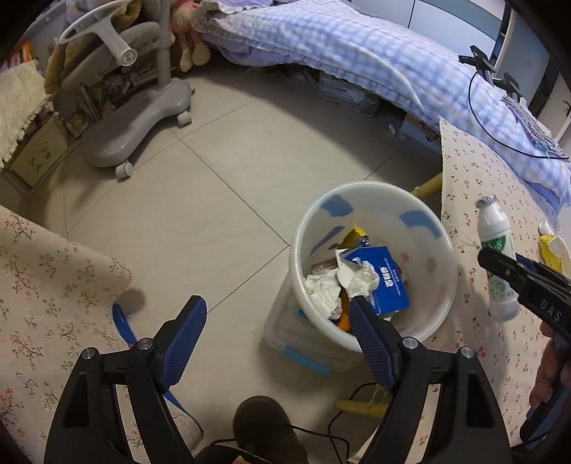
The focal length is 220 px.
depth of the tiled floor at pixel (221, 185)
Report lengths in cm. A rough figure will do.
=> 62
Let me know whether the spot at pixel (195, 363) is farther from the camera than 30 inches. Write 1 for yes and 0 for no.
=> 0
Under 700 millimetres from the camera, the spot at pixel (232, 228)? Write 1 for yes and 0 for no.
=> 1
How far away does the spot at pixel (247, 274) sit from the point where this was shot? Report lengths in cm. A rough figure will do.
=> 51
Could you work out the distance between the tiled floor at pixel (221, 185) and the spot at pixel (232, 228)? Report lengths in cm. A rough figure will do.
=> 15
